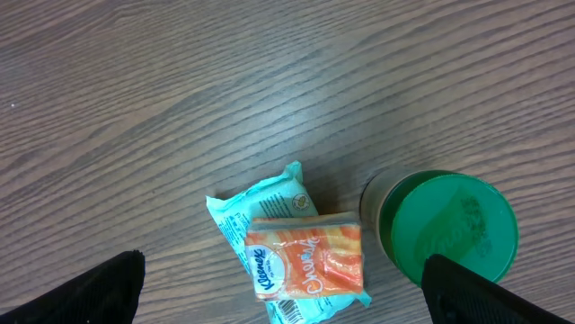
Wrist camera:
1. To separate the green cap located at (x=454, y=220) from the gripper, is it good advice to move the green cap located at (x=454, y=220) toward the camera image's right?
yes
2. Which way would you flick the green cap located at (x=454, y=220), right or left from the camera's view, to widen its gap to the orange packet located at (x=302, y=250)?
right
